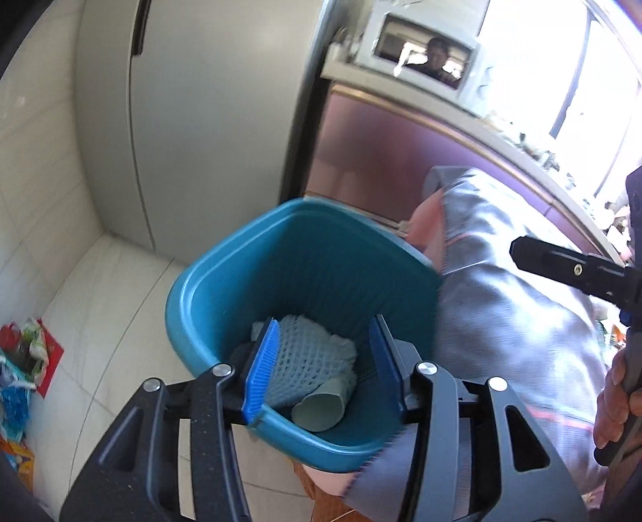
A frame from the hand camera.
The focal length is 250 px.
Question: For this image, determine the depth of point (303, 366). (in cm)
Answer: 26 cm

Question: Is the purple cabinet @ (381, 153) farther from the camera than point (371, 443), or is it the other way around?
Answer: the purple cabinet @ (381, 153)

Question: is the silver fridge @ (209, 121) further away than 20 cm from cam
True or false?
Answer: true

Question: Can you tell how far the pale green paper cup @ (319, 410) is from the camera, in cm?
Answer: 23 cm

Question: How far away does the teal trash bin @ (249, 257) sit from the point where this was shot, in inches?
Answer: 9 in

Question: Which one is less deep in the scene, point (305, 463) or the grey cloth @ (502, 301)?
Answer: point (305, 463)

